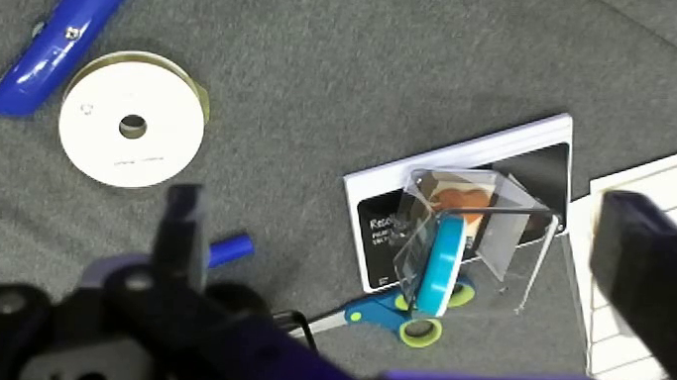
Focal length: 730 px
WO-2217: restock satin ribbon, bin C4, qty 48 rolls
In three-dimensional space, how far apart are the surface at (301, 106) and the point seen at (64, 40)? approx 184mm
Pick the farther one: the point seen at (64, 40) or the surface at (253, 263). the surface at (253, 263)
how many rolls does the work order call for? It calls for 48 rolls.
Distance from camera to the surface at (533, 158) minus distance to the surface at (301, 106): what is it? It's 88mm farther away.
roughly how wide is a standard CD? About 12 cm across
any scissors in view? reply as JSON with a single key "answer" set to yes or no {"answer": "yes"}
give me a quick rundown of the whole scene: Looking down at a grey fabric surface with a white-faced spool and a shiny blue object at upper left. Near the middle, a clear plastic box with a turquoise roll sits over a black and white printed item, with scissors partly beneath it. Dark, blurry gripper parts show at lower left and on the right, where there's also a white item with lines on it.
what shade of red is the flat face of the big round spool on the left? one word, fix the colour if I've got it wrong White
